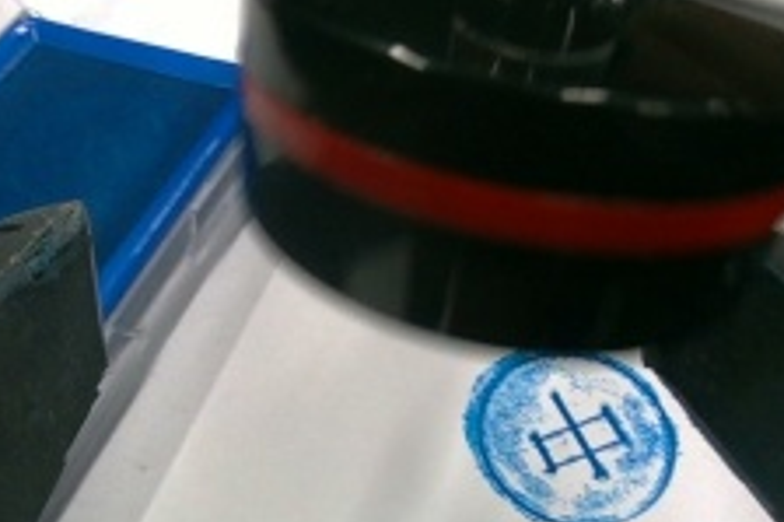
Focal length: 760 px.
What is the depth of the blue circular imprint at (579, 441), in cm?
15.2
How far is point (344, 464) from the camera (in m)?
0.154
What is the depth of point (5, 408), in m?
0.079
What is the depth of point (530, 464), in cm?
15.2
